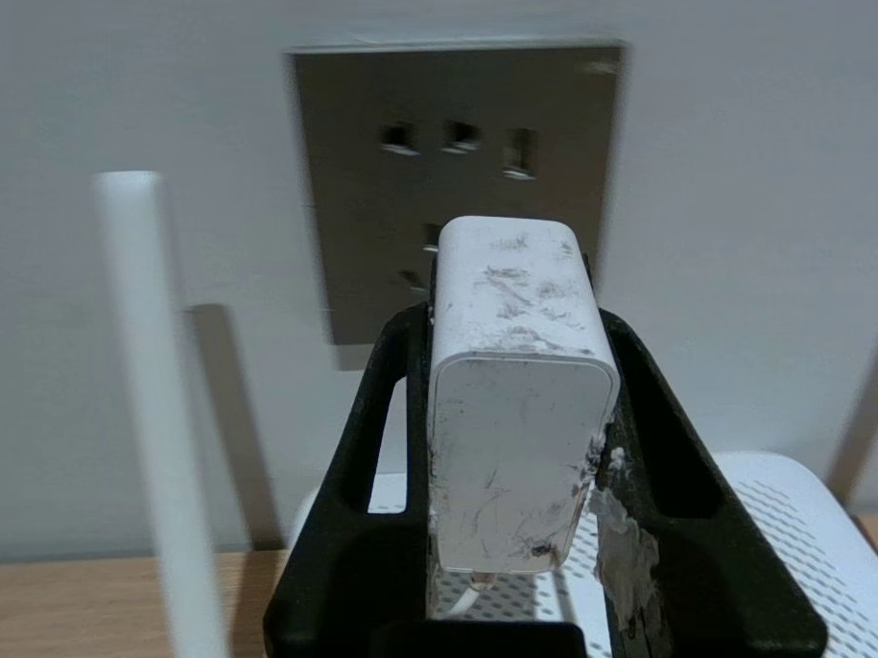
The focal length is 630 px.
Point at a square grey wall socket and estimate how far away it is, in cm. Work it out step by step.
Location: (452, 130)
Opposite edges: (312, 197), (605, 190)
Size in the image = sqrt((605 - 312)^2 + (197 - 190)^2) = 293 px
True size: about 8.5 cm
Distance from the camera = focal length * true size / size in the image = 630 * 8.5 / 293 = 18.3 cm
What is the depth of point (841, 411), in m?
0.243
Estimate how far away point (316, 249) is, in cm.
19.2
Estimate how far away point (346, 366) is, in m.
0.217
